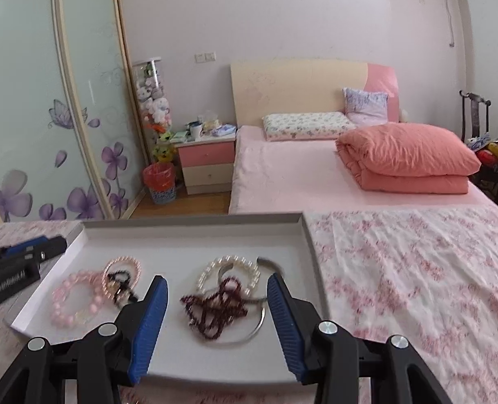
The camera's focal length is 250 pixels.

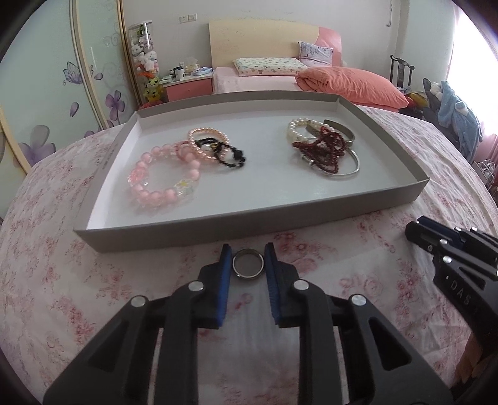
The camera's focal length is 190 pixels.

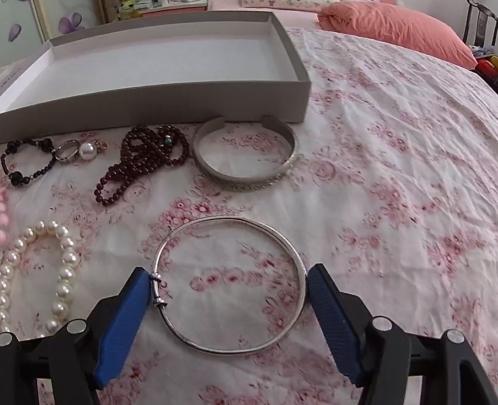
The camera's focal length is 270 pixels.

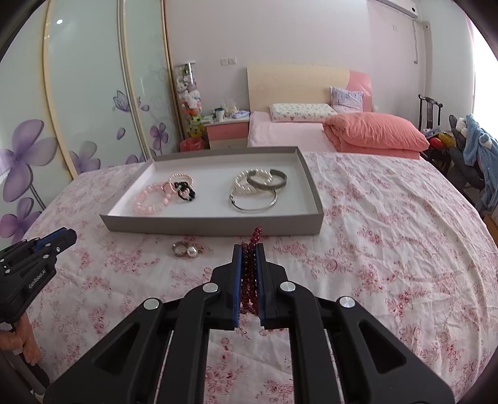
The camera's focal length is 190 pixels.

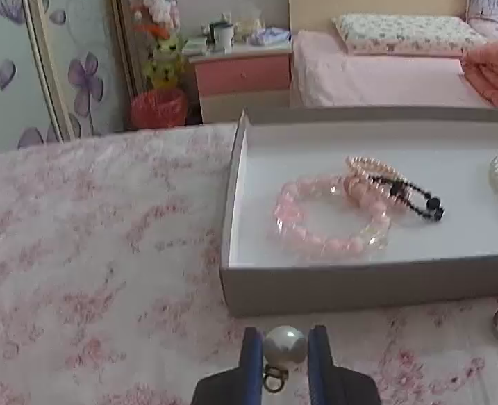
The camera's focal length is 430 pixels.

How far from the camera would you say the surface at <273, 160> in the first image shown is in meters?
1.38
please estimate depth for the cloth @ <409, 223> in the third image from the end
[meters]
0.14
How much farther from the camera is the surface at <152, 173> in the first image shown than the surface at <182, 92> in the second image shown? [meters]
0.43
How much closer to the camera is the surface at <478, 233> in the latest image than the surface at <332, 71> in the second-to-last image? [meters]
1.37
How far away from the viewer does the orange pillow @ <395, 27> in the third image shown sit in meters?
0.82
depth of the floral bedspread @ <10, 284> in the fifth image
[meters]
0.26
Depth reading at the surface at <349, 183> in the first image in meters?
1.10
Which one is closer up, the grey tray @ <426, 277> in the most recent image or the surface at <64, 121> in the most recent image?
grey tray @ <426, 277> in the most recent image
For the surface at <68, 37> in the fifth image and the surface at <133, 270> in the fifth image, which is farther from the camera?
surface at <68, 37> in the fifth image
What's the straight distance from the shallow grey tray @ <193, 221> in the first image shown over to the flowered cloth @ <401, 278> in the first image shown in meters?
0.26
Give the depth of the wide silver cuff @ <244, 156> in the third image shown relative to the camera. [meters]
0.17
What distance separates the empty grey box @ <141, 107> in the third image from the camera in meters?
0.17
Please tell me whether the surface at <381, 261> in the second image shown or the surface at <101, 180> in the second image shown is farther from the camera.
surface at <101, 180> in the second image shown
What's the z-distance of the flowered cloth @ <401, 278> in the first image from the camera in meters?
0.23
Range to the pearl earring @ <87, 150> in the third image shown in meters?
0.16
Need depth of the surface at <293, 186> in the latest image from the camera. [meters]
0.30
